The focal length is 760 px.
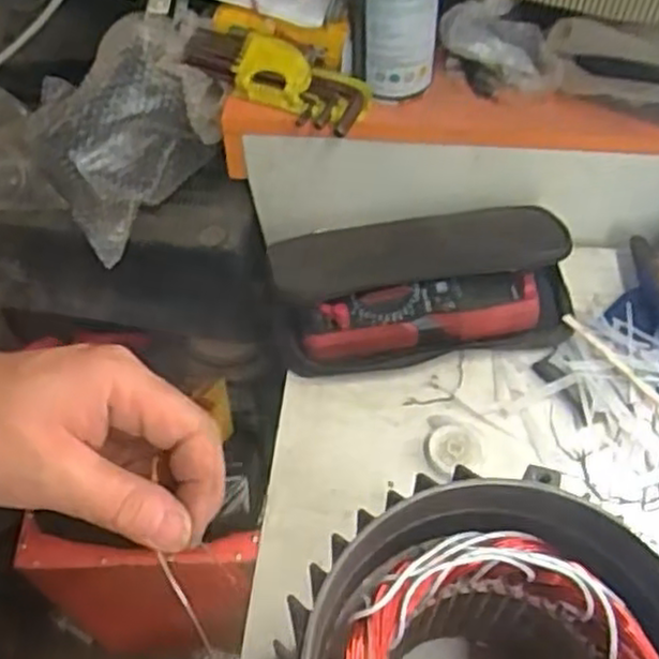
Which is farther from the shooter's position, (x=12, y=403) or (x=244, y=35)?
(x=244, y=35)

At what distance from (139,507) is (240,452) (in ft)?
1.868

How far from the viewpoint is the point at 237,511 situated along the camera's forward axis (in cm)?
85.0

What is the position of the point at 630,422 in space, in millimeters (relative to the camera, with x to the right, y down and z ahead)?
(223, 69, 559)

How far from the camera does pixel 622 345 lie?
59.9 cm

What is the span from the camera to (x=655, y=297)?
61.0cm

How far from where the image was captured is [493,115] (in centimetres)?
62.1

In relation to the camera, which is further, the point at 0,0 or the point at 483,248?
the point at 0,0

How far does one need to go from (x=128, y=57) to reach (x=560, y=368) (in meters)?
0.437

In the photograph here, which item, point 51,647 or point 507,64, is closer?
point 507,64

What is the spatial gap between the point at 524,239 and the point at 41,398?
1.376 feet

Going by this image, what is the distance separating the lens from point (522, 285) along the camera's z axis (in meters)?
0.574

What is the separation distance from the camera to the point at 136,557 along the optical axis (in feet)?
2.899

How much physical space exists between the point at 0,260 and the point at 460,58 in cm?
48.0

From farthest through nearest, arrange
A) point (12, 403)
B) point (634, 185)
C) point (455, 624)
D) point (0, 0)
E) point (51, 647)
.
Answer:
point (51, 647), point (0, 0), point (634, 185), point (455, 624), point (12, 403)

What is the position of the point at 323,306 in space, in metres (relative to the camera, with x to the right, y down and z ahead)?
(-0.005, -0.017, 0.573)

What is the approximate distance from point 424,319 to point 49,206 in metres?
0.395

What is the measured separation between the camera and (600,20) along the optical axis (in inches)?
22.31

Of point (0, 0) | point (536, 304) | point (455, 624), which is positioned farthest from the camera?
point (0, 0)

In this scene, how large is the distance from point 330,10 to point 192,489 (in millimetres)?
439

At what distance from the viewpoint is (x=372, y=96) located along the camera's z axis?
62.3 centimetres

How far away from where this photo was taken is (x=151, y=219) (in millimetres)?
727

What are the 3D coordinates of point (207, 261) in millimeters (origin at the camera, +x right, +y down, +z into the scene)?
(-114, -63, 705)
